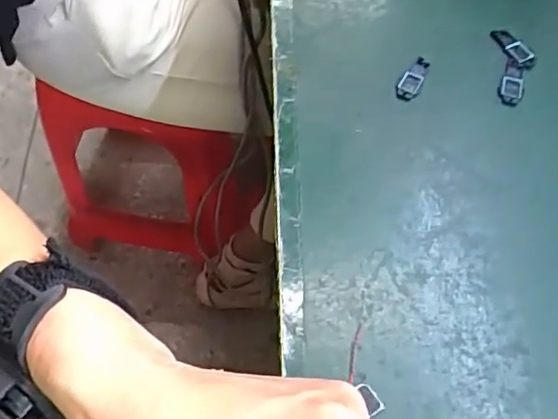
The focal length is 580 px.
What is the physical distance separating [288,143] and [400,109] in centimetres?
8.3

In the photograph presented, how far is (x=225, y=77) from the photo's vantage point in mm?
675

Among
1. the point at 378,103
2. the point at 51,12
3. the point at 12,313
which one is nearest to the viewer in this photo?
the point at 12,313

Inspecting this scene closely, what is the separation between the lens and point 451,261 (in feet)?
1.12

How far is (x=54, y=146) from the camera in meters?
0.91

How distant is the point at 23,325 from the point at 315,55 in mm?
280

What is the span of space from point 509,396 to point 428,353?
45 millimetres

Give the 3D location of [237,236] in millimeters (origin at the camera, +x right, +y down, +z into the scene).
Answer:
(-66, 43, 936)

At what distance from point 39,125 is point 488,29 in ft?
2.24

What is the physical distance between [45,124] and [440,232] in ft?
2.31

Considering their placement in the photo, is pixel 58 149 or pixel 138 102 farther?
pixel 58 149

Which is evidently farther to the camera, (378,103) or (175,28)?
(175,28)

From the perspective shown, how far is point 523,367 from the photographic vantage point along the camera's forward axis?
12.26 inches

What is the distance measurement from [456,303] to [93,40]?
1.633ft

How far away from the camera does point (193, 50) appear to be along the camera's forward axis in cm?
66.6

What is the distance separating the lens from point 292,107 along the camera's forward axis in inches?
15.64

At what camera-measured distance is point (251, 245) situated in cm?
94.1

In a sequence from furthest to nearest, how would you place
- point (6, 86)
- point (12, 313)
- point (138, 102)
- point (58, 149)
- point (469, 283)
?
point (6, 86) → point (58, 149) → point (138, 102) → point (469, 283) → point (12, 313)

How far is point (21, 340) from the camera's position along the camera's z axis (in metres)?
0.22

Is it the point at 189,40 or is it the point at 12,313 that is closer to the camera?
the point at 12,313

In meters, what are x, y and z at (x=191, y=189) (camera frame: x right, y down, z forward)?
(-0.137, -0.032, 0.912)

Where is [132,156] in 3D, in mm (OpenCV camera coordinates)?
(-305, -110, 1209)

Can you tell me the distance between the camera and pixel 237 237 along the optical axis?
938 mm
